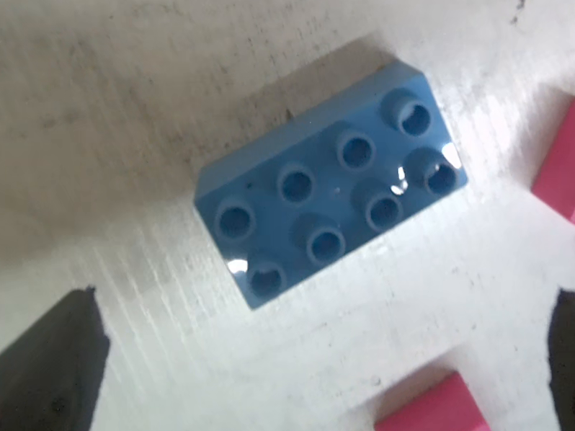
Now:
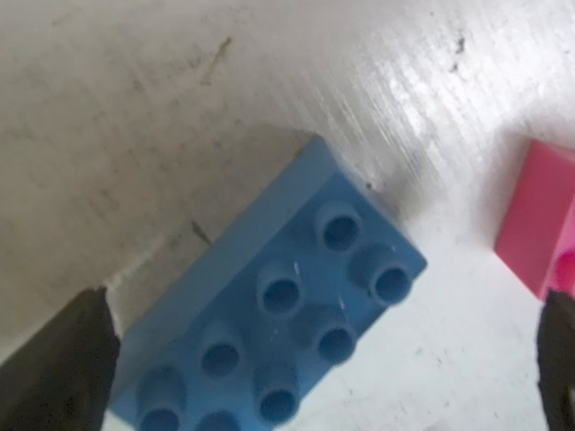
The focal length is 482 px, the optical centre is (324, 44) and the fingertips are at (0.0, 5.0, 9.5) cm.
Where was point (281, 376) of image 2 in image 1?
[334, 224]
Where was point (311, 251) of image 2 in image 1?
[388, 127]
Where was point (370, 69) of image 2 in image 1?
[445, 8]
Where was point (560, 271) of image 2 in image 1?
out of view
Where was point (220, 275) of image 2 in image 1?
[311, 127]
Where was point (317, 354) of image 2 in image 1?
[368, 217]
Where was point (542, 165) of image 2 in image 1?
out of view
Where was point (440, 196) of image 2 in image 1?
[490, 129]
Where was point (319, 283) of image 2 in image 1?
[385, 159]
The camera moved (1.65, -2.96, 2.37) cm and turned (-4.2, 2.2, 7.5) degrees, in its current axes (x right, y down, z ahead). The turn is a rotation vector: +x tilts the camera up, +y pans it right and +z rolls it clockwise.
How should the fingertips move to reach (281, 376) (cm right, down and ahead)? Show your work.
Same point in image 1: (334, 224)
Lens distortion: small
Corrected for the turn = (334, 224) rotated by (4.2, -2.2, -7.5) degrees = (336, 183)
Parallax in y = 183 - 376 = -193 px
Pixels from centre = 183 - 44 = 139 px
Depth = (focal length * move down - pixels from centre * move ahead) / parallax = (482 * (-2.96) - 139 * 2.37) / (-193) = (-1426.72 - 329.43) / (-193) = -1756.15 / (-193) = 9.1 cm
Right of the camera ~ -0.8 cm
Down from the camera ~ 5.9 cm
Offset = (right, down, depth) - fingertips = (-0.8, 5.9, 9.1) - (0.0, 5.0, 9.5) = (-0.8, 0.9, -0.4) cm
If I closed now, would that point be between the fingertips? yes
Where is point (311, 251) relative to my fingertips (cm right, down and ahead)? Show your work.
Same point in image 1: (388, 127)
Lens distortion: small
Corrected for the turn = (388, 127) rotated by (4.2, -2.2, -7.5) degrees = (377, 83)
Parallax in y = 83 - 251 = -168 px
Pixels from centre = 83 - 44 = 39 px
Depth = (focal length * move down - pixels from centre * move ahead) / parallax = (482 * (-2.96) - 39 * 2.37) / (-168) = (-1426.72 - 92.43) / (-168) = -1519.15 / (-168) = 9.0 cm
Right of the camera ~ -0.2 cm
Down from the camera ~ 3.6 cm
Offset = (right, down, depth) - fingertips = (-0.2, 3.6, 9.0) - (0.0, 5.0, 9.5) = (-0.2, -1.4, -0.5) cm
If I closed now, would that point be between the fingertips? maybe
